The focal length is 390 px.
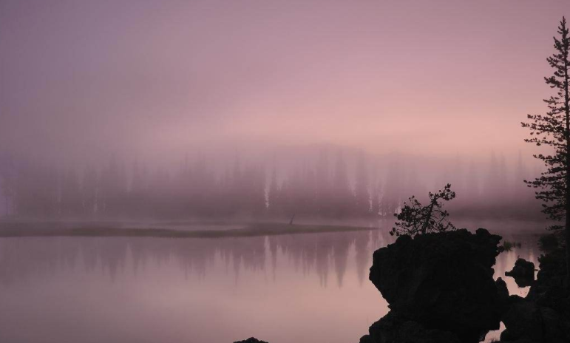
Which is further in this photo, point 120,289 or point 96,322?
point 120,289

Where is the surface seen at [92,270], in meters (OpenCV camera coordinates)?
(-27.51, 14.15, 55.74)

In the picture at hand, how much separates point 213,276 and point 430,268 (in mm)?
37774

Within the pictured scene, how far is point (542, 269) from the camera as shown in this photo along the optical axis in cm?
3479

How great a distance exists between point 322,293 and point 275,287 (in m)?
5.85

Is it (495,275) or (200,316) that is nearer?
(200,316)

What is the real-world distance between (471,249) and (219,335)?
18375mm

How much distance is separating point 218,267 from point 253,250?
21.3 m

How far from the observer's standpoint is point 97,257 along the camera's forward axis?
68561mm

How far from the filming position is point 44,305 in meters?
36.2

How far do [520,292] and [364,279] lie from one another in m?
16.4

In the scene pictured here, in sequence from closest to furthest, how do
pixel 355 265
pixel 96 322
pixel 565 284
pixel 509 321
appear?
pixel 509 321
pixel 565 284
pixel 96 322
pixel 355 265

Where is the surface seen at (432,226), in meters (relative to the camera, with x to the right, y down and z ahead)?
(9.28, 3.47, 23.73)

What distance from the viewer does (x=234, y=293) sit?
3915 cm

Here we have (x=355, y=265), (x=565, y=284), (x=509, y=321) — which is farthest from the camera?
(x=355, y=265)

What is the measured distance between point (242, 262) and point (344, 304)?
99.7ft

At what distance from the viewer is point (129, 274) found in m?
51.5

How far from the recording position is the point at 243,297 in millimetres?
37514

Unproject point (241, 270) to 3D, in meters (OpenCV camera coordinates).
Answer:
(-6.07, 13.85, 53.79)

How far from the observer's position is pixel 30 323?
3041 centimetres

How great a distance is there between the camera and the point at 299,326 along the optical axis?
90.9 ft

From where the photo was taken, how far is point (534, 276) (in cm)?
4088

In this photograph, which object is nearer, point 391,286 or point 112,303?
point 391,286
